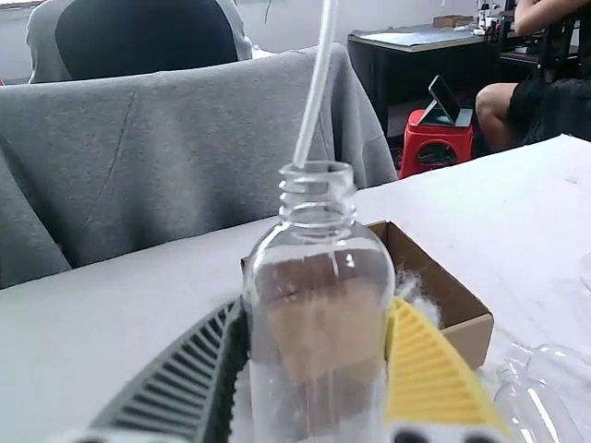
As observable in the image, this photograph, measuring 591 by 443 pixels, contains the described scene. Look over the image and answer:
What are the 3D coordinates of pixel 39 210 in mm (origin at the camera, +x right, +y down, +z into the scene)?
(-286, -9, 488)

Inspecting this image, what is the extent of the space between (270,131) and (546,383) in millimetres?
378

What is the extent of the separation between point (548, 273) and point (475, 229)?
0.288ft

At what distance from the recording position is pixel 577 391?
286 mm

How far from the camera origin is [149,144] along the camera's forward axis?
473mm

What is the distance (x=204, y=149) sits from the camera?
502 millimetres

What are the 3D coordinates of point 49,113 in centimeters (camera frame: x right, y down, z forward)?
(-24.0, -10.6, 42.7)

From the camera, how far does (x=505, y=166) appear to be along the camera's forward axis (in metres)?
0.574

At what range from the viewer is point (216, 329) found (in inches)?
4.08

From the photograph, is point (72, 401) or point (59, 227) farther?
point (59, 227)

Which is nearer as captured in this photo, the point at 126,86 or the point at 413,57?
the point at 126,86

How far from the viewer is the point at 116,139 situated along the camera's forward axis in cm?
46.3

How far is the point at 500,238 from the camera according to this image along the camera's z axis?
0.443 metres

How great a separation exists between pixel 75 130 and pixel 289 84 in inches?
9.63

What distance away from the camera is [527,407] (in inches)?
10.98

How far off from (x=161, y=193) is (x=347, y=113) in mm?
265

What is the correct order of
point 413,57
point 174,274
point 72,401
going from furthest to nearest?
point 413,57
point 174,274
point 72,401

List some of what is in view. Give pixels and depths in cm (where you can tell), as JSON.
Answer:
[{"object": "clear bottle", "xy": [319, 267]}, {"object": "cardboard box", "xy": [452, 309], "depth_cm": 31.6}]
